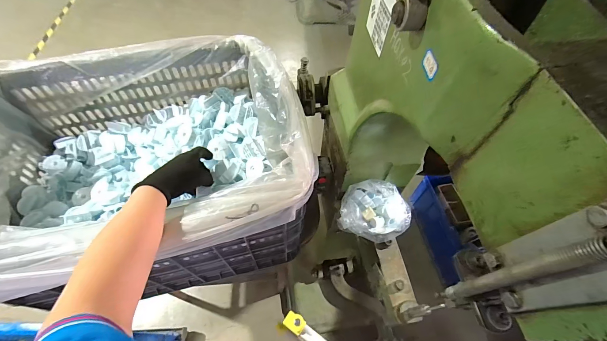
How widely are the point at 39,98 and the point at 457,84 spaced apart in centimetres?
82.0

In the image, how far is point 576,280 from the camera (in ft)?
0.505

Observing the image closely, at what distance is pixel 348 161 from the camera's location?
1.739 ft

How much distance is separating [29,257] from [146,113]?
0.452 m

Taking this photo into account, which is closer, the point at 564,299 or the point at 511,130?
the point at 564,299

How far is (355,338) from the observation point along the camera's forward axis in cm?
125.5

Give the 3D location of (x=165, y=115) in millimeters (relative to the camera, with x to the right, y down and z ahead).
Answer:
(-348, -140, 709)

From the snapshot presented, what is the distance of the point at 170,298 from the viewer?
1372mm

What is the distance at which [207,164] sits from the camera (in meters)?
0.594

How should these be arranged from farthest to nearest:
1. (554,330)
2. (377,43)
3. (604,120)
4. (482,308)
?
(377,43), (482,308), (554,330), (604,120)

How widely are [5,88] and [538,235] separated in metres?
0.898

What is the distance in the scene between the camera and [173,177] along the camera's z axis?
1.461 ft

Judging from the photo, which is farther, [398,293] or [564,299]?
[398,293]

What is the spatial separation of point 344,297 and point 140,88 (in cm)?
112.5

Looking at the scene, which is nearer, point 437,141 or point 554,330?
point 554,330

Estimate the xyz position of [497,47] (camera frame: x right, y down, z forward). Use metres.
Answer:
(0.128, -0.081, 0.185)

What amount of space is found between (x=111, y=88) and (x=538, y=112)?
2.558 feet

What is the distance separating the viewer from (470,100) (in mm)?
219

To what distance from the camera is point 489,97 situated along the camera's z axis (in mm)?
203

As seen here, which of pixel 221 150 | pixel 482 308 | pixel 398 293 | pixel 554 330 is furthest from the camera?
pixel 221 150

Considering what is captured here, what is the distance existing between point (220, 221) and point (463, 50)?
0.349 m

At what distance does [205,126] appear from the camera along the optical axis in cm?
68.6

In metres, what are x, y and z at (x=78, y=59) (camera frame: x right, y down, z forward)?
(-0.464, -0.228, 0.581)
